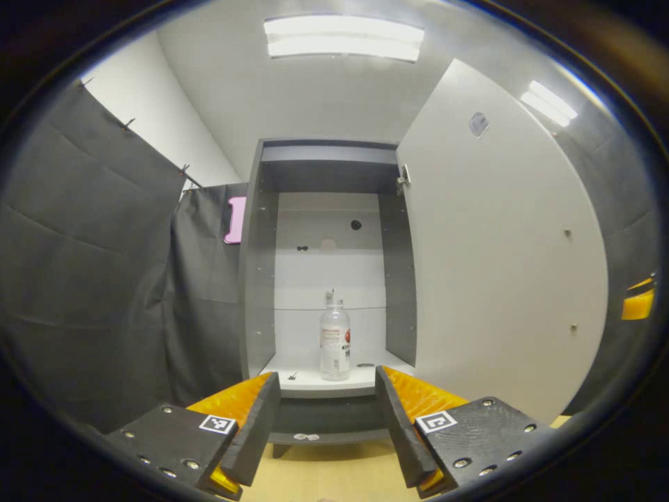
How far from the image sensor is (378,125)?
2.243 meters

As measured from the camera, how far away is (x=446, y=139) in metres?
0.314

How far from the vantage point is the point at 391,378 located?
0.119 metres

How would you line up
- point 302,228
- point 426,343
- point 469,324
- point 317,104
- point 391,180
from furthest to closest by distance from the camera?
point 317,104 → point 302,228 → point 391,180 → point 426,343 → point 469,324

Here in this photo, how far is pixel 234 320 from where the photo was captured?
0.921 m

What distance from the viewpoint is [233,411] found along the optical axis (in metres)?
0.076

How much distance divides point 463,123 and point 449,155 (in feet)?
0.251

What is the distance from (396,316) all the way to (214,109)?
9.138 feet

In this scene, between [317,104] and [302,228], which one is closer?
[302,228]

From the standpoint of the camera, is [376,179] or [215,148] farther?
[215,148]

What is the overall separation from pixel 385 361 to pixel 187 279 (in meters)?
1.009

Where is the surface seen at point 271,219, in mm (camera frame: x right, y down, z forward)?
(-195, -113, 666)

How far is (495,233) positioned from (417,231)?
0.751ft

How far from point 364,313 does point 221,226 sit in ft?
3.206

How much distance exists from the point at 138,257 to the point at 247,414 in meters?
1.136

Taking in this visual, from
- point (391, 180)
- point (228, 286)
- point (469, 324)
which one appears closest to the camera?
point (469, 324)

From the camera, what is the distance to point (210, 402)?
0.257 feet

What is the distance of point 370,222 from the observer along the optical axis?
80.6 cm

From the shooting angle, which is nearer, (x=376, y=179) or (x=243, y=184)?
(x=376, y=179)

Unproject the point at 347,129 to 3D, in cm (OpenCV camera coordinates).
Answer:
(17.8, -167.3, 232.9)

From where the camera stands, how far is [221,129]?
212.1 centimetres

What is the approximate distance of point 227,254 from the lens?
1.094 meters

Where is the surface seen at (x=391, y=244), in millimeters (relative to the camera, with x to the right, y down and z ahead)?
(178, -24, 681)
